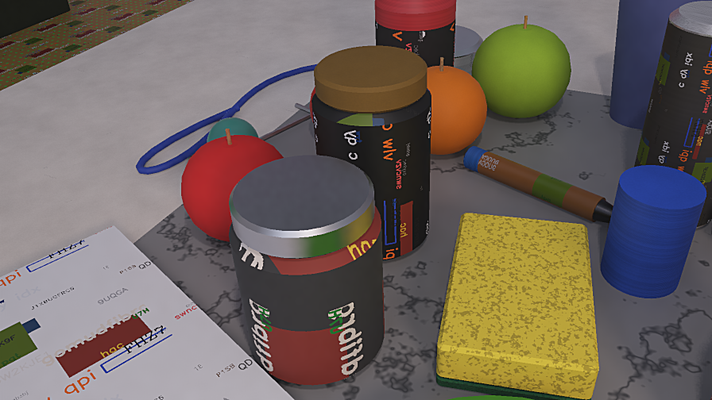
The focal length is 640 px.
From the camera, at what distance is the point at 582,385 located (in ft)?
0.961

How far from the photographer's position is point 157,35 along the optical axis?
2.514ft

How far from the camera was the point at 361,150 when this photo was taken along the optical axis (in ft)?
1.143

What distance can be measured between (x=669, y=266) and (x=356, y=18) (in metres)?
0.533

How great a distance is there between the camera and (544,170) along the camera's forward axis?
477mm

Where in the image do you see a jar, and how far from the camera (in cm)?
(309, 267), 27.5 cm

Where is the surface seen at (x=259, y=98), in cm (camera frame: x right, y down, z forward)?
(-9.2, -9.6, 60.6)

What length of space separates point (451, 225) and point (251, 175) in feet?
0.556

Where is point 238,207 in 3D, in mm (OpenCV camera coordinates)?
(-52, 3, 283)

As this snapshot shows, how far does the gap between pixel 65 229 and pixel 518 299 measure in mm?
311

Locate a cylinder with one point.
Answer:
(651, 230)

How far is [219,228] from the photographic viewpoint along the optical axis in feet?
1.285

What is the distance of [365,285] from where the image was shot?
294 millimetres

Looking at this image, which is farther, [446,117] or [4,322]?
[446,117]

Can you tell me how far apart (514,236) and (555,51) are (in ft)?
0.665

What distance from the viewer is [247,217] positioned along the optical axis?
276 mm

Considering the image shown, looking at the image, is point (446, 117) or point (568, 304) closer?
point (568, 304)

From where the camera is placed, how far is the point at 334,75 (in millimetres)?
348

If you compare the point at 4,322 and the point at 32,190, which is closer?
the point at 4,322

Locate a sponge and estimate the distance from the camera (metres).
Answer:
(519, 310), 0.318 metres
